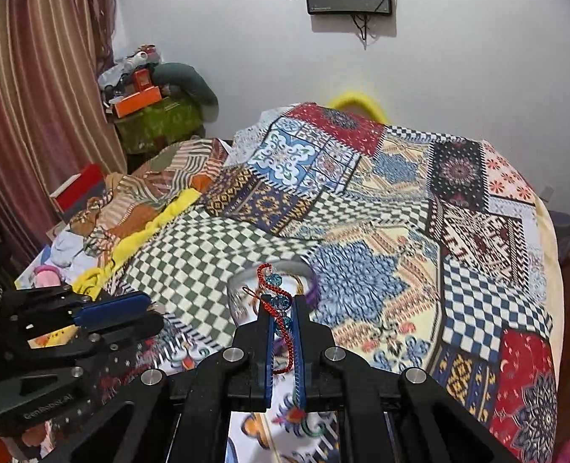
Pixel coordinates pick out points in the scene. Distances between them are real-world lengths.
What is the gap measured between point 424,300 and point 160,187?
97.2 cm

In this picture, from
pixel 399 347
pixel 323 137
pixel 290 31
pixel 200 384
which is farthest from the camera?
pixel 290 31

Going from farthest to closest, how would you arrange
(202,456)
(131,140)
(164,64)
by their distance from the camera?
(131,140) → (164,64) → (202,456)

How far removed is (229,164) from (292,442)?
560mm

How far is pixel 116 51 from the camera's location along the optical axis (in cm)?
135.5

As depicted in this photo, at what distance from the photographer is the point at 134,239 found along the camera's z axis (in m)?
0.46

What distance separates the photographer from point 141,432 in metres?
0.04

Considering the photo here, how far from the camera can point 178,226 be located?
406 millimetres

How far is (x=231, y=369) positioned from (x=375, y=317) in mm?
202

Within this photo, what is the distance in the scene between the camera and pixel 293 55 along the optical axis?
3.802 feet

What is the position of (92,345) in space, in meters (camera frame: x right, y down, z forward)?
(-0.105, 0.062, 0.103)

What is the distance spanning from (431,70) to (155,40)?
1787 millimetres

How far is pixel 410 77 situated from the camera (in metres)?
0.99

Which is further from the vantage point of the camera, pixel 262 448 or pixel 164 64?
pixel 164 64

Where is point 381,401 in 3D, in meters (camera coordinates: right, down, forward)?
(0.026, 0.046, 0.056)

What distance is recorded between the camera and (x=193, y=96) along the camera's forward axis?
1.44m

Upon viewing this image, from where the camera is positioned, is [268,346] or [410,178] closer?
[268,346]

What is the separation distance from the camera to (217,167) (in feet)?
3.17

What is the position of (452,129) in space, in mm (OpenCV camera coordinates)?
(852, -522, 1052)

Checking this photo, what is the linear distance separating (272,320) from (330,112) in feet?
2.29

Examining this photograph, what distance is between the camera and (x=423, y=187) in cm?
48.2

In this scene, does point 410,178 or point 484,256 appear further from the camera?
point 410,178

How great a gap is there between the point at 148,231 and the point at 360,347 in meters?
0.44
